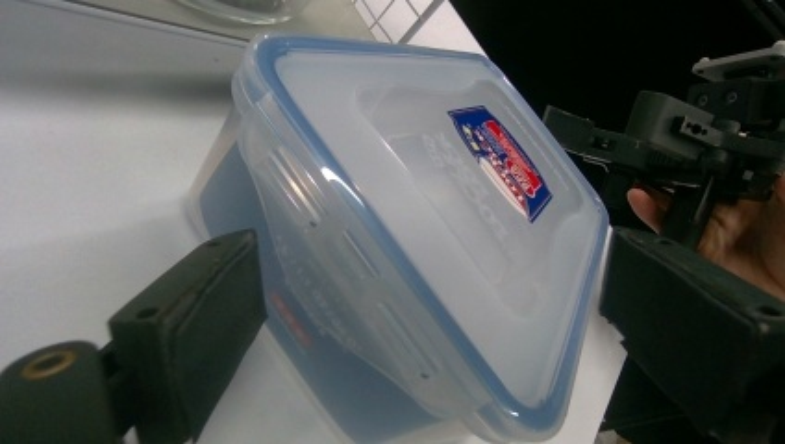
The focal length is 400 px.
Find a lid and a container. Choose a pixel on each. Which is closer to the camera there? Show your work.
Lid: at (421, 134), depth ≈ 12.7 cm
Container: at (393, 171), depth ≈ 10.5 cm
Depths: 10.5 < 12.7
Answer: container
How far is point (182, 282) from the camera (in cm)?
6.7
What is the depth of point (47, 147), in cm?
11.6
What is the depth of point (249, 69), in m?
0.093
